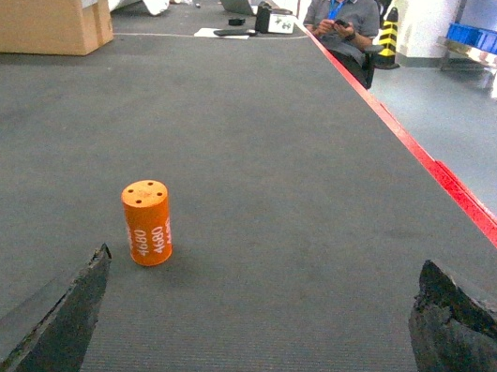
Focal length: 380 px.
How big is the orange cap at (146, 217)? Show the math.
True span ≈ 9.2 cm
Opposite edges: (143, 180), (151, 266)
Span in the image = √((151 − 143)² + (266 − 180)²) = 86 px
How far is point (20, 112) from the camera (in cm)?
77.1
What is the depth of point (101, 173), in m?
0.56
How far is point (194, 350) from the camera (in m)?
0.32
